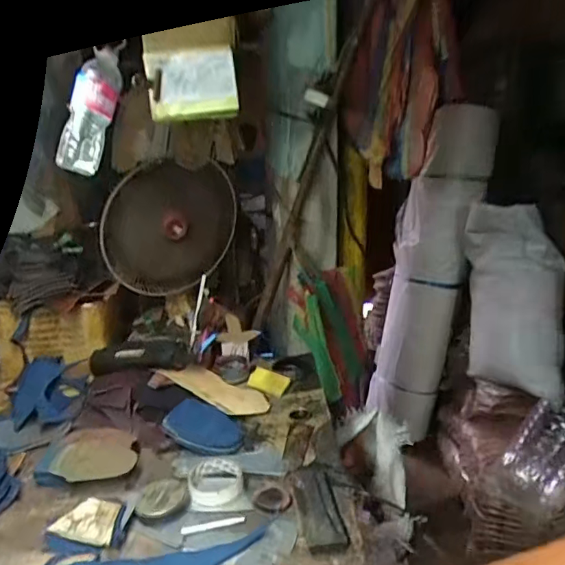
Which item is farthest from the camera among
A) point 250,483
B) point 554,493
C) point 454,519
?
point 454,519

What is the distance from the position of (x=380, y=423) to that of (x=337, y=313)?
27.8 centimetres

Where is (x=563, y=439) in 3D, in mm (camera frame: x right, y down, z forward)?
(899, 504, 1596)

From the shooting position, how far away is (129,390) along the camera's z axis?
100.8 centimetres

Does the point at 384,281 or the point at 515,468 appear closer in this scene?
the point at 515,468

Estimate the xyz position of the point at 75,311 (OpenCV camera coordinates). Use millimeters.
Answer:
(-473, 67, 1150)

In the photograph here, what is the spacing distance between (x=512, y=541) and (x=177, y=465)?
1.276 m

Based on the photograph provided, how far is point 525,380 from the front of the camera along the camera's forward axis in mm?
1807

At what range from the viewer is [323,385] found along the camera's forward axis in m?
1.074

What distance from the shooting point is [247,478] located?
815 millimetres

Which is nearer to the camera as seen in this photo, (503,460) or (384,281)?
(503,460)

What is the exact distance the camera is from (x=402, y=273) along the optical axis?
6.850 feet

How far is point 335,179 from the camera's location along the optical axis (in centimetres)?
122.1

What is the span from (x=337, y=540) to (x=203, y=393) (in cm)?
45.4

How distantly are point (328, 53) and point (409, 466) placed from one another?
1.595 m

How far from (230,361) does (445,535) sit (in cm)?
115.9

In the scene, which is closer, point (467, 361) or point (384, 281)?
point (467, 361)

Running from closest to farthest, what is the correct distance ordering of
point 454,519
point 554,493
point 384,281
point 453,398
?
point 554,493 → point 454,519 → point 453,398 → point 384,281

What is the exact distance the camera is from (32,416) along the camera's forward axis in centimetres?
97.1

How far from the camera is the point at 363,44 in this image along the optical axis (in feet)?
3.406

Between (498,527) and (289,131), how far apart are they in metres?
1.394

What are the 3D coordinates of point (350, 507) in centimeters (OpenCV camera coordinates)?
(9.9, 32.8, 72.9)

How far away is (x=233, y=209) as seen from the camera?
54.46 inches
